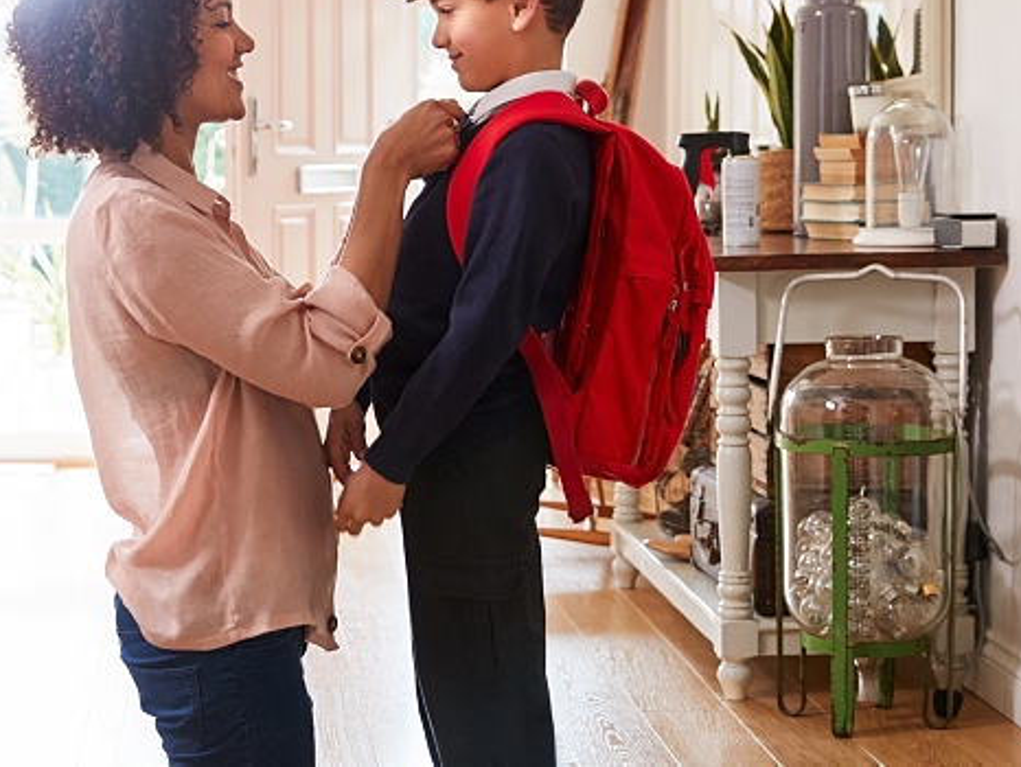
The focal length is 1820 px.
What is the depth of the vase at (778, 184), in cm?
414.5
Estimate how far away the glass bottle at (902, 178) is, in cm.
346.5
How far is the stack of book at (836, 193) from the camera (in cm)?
372.3
